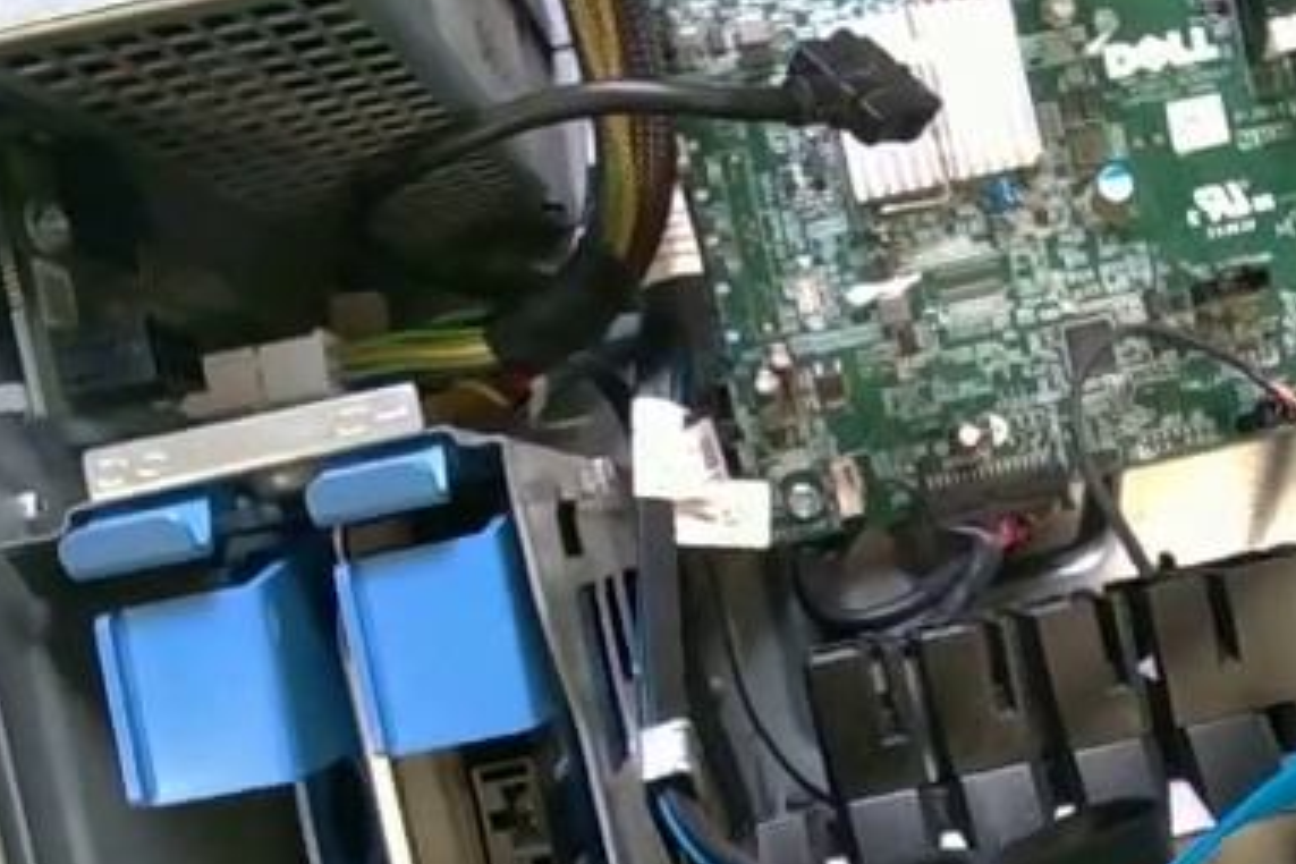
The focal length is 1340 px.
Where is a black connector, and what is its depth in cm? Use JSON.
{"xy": [852, 86], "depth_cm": 23.8}
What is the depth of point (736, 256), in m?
0.313
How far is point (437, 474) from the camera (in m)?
0.172
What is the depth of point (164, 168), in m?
0.213
